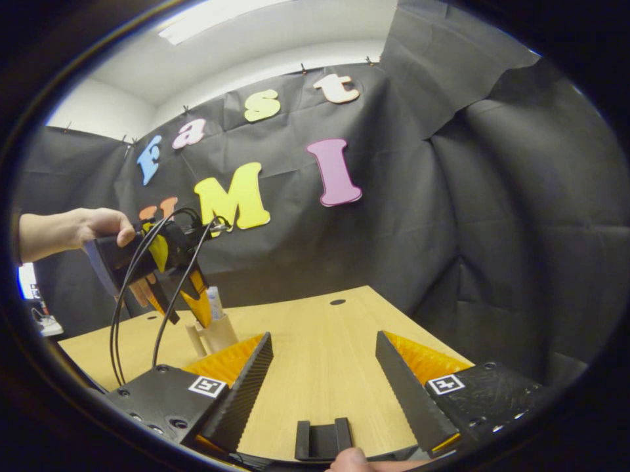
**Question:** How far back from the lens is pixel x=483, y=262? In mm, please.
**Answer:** 557

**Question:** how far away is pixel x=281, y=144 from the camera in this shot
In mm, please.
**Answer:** 904

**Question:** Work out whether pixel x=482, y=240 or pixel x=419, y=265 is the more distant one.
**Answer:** pixel x=419, y=265

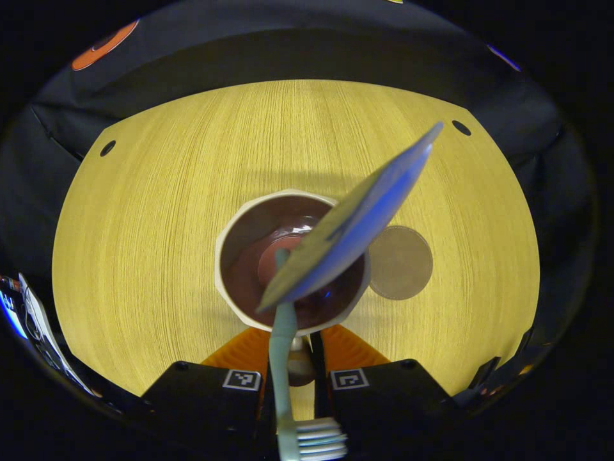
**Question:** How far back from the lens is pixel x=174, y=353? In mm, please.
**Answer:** 205

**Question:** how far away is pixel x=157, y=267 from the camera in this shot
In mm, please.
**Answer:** 237

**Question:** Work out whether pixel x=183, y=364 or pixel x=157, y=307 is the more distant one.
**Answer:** pixel x=157, y=307

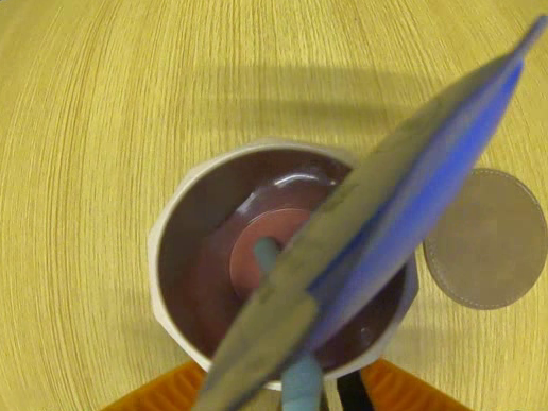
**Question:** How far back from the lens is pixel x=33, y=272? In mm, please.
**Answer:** 217

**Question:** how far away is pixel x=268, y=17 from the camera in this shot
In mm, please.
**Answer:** 259

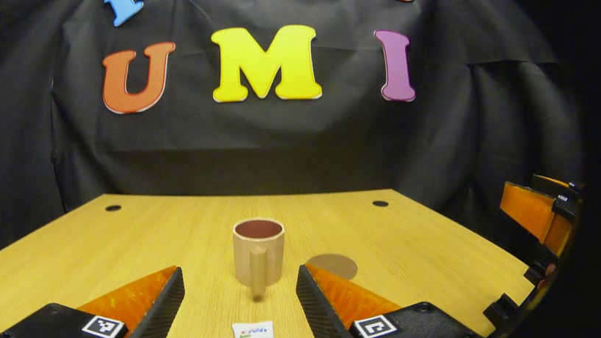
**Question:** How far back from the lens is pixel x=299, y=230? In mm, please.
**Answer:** 467

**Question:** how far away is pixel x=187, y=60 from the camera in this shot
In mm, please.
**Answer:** 606

